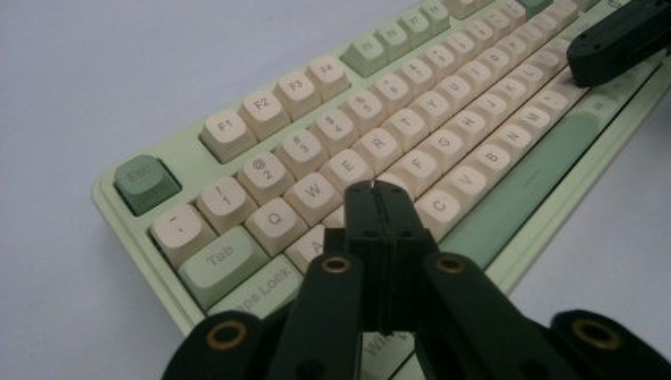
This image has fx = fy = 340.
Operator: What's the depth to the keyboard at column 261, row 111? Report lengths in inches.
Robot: 5.9 inches
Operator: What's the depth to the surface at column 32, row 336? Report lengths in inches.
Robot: 5.2 inches
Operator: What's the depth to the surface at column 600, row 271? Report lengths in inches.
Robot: 6.1 inches
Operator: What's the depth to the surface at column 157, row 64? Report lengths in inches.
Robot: 8.7 inches
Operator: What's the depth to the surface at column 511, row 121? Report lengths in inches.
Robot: 6.7 inches
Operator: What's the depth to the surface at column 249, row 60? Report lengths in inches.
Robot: 8.9 inches
